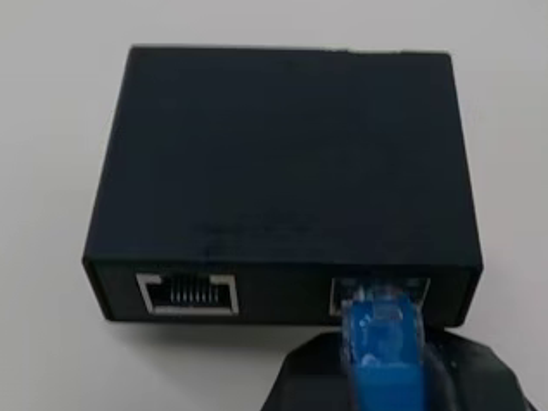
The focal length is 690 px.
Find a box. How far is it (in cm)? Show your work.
Location: (287, 163)
Endpoints: (99, 183), (470, 190)
Size in pixels = √((470 - 99)² + (190 - 183)²) = 371 px
Real size ≈ 5.2 cm
Depth = focal length × real size / size in pixels = 690 × 5.2 / 371 = 9.7 cm
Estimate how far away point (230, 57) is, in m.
0.108
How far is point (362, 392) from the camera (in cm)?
8.0
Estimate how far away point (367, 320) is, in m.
0.086
